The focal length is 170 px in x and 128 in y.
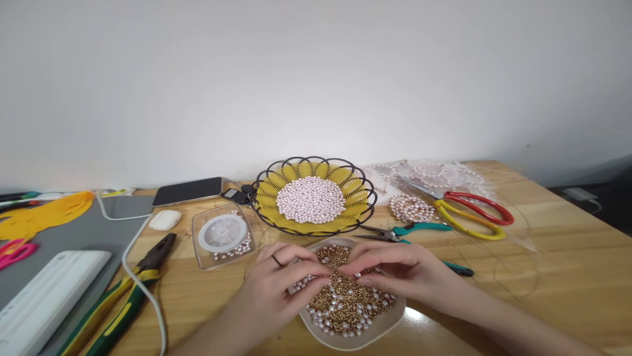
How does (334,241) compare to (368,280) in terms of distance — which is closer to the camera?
(368,280)

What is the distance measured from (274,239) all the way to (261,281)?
12.4 cm

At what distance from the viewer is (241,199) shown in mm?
327

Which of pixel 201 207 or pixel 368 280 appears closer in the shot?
pixel 368 280

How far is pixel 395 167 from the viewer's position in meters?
0.415

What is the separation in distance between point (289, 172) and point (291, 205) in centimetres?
10.0

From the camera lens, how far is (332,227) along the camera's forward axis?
0.849 ft

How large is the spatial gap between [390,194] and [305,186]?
0.559ft

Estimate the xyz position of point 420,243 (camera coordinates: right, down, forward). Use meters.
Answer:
(0.165, 0.139, 0.293)

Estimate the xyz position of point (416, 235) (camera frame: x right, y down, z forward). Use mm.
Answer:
(163, 125, 300)

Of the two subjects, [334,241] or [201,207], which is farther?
[201,207]

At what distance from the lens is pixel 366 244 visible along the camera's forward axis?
8.21 inches

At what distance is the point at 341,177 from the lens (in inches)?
13.82

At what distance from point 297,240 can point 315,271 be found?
0.105 m

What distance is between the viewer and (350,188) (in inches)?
13.49

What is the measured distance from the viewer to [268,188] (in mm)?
316

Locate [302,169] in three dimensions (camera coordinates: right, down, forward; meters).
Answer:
(-0.031, -0.024, 0.363)

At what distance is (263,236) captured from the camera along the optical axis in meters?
0.278

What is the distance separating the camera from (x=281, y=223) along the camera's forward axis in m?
0.265

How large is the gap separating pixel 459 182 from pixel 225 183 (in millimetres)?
508

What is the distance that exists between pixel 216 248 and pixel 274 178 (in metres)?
0.193
